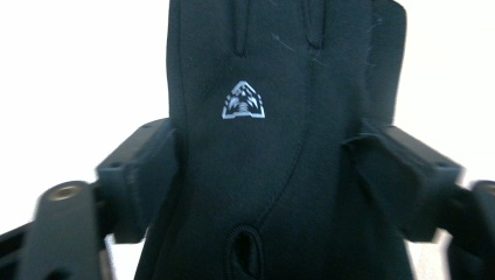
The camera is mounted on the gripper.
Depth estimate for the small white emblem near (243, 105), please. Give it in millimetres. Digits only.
103

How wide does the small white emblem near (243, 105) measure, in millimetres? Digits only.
14

